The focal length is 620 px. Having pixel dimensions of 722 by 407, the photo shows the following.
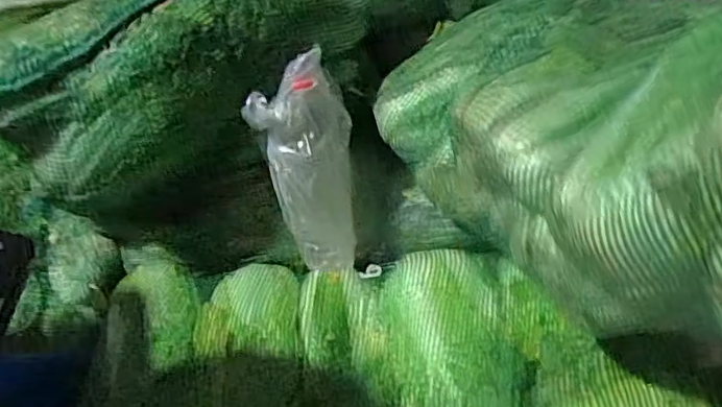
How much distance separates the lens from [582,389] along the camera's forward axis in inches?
23.73

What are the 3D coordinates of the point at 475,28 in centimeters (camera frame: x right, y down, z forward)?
(13.9, -21.3, 75.4)

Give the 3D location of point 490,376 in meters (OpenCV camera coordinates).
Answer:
(0.134, 0.178, 0.637)

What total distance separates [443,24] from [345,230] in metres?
0.34

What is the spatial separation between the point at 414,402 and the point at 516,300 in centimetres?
16.1

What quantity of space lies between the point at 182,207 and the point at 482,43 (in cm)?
42.6

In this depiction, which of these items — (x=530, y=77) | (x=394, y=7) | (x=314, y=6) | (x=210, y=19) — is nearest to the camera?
(x=530, y=77)

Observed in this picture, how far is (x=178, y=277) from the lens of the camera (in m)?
0.81

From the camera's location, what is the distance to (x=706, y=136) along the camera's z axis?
12.41 inches

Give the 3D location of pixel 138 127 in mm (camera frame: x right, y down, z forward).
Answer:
(-239, -81, 663)

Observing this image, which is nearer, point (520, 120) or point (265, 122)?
point (520, 120)

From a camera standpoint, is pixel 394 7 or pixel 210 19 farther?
pixel 394 7

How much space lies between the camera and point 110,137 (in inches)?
26.03

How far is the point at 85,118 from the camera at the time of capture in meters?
0.65

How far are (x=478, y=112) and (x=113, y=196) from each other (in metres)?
0.41

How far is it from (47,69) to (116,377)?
338mm

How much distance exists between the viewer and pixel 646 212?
36.0 centimetres

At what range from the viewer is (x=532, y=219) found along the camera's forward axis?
0.52 meters

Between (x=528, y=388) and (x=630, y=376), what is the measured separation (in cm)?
9.7

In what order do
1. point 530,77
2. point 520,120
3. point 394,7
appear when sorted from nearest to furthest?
point 520,120 < point 530,77 < point 394,7

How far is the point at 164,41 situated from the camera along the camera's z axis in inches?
25.71

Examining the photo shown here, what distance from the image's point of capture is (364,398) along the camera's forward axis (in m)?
0.67

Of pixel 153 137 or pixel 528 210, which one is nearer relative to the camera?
pixel 528 210
